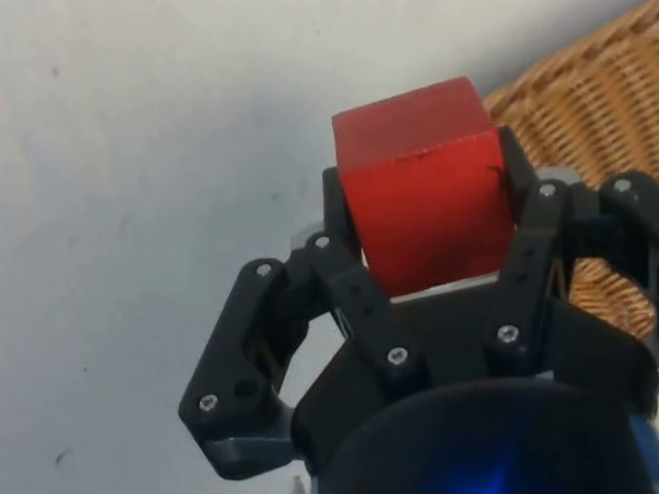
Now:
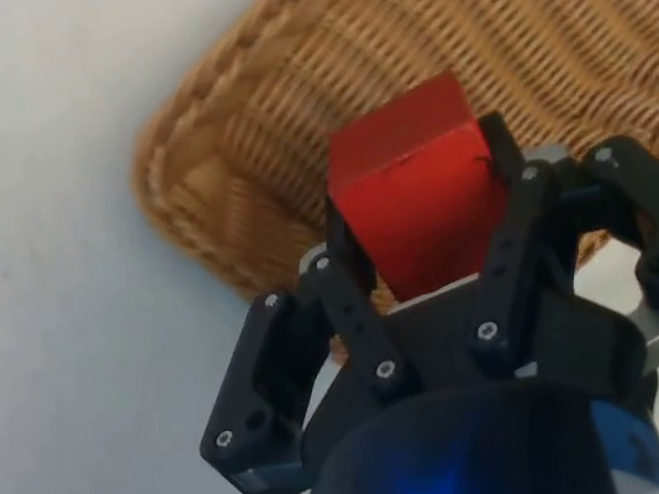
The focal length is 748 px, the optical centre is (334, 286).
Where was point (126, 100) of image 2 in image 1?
[431, 81]
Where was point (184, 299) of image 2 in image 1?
hidden
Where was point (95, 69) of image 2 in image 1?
[419, 50]
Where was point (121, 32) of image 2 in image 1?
[452, 25]
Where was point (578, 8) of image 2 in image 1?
out of view
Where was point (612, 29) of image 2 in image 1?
out of view
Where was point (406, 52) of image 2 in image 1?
out of view
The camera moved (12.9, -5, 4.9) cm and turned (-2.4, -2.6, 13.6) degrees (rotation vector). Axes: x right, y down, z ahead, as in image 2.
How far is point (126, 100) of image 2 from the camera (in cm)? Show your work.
Same point in image 1: (431, 81)
Lens distortion: small
With the camera's turn undone = (431, 81) rotated by (2.4, 2.6, -13.6) degrees = (411, 24)
Parallax in x = 411 − 126 = 285 px
Pixels from centre = 411 − 334 = 77 px
Depth = (focal length × move right − pixels from centre × move ahead) ÷ parallax = (748 × 12.9 − 77 × 4.9) ÷ 285 = (9649.2 − 377.3) ÷ 285 = 9271.9 ÷ 285 = 32.5 cm
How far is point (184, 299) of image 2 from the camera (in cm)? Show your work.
Same point in image 1: hidden, so can't triangulate
Estimated depth ≈ 38.6 cm
